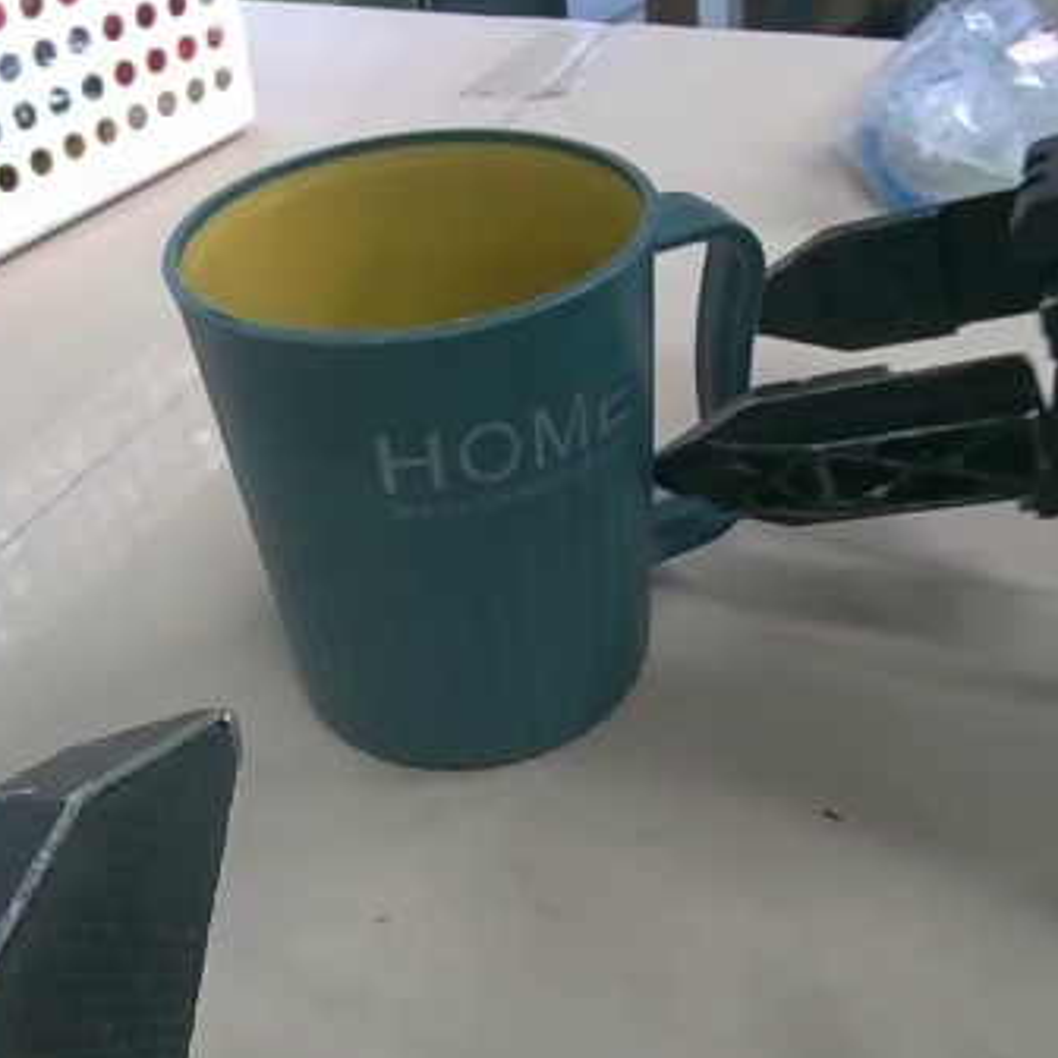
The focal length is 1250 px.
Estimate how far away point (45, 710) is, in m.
0.26
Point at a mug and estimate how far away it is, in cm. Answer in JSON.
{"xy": [448, 486], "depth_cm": 19.2}
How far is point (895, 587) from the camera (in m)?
0.26
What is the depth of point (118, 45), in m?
0.44
